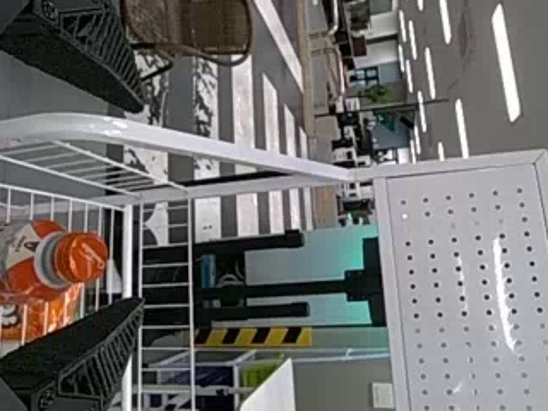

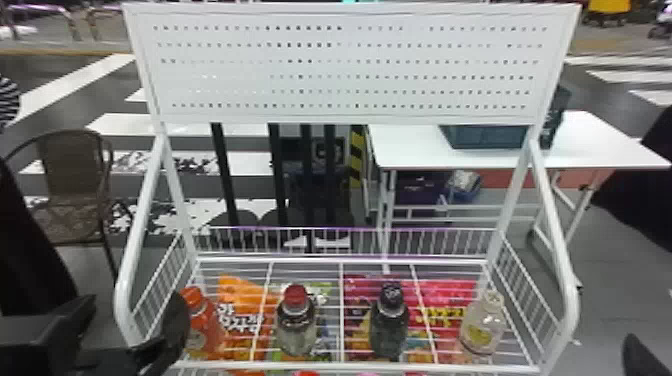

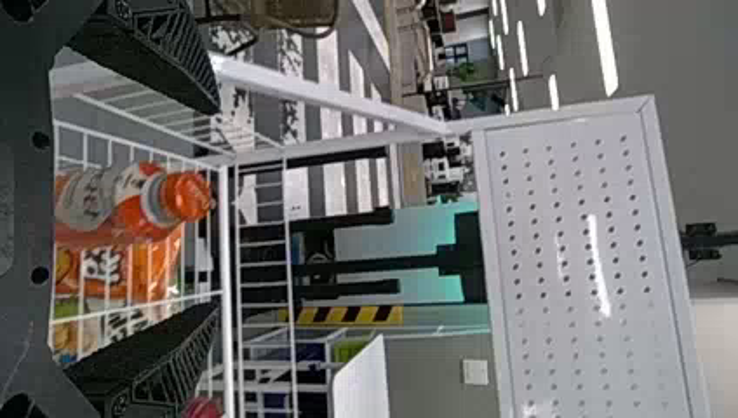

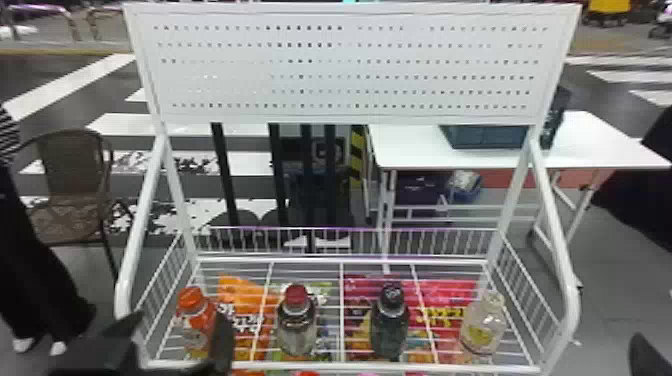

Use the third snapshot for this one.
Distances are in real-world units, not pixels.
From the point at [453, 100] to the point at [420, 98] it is 1.70 m.
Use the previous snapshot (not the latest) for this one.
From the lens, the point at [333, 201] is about 3.63 m away.
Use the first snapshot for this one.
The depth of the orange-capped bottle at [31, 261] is 0.27 m.
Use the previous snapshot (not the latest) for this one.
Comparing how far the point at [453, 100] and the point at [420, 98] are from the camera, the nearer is the point at [420, 98].
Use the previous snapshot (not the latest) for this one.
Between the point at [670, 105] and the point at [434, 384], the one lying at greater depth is the point at [670, 105].
